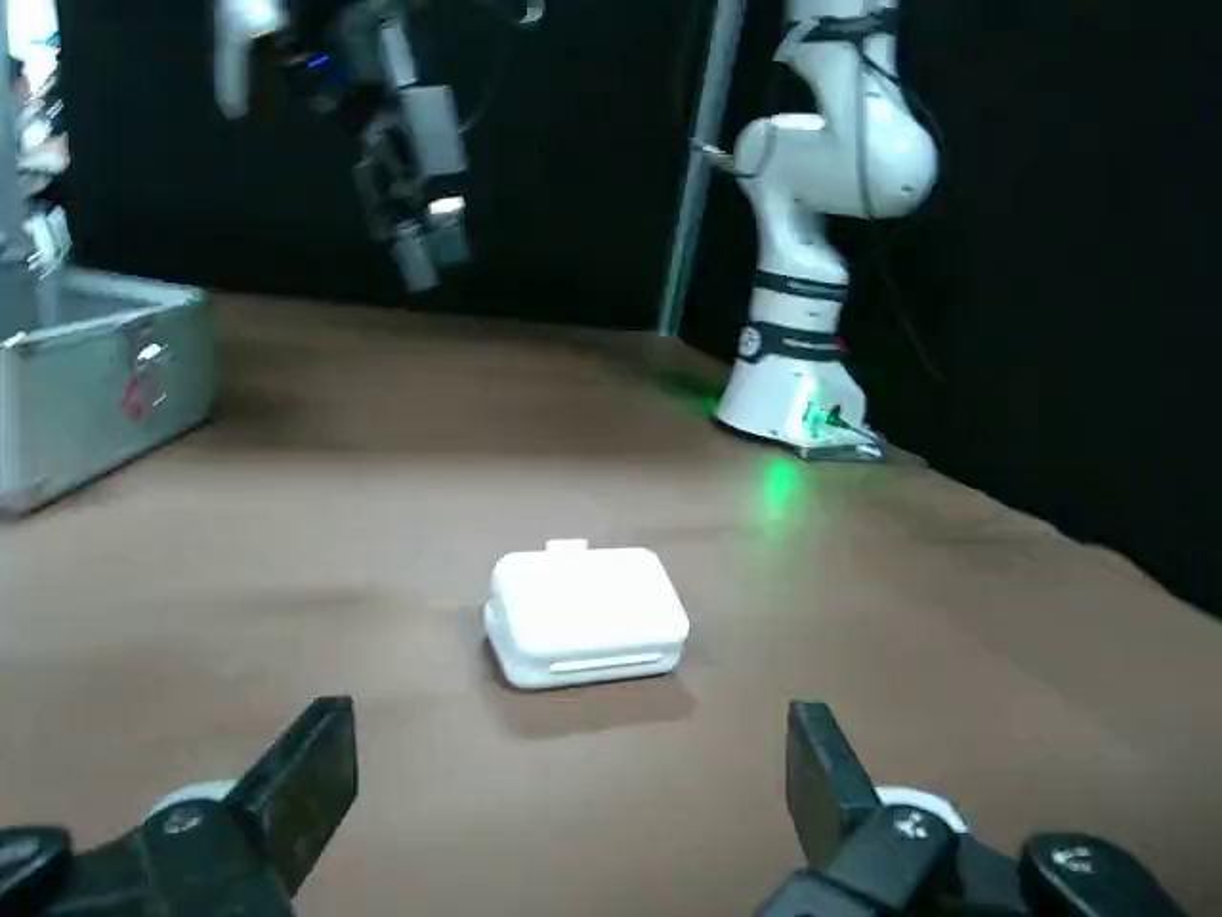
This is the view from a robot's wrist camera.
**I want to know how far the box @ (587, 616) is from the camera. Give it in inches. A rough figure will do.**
16 in.

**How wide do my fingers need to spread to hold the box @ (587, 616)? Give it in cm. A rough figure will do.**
12 cm.

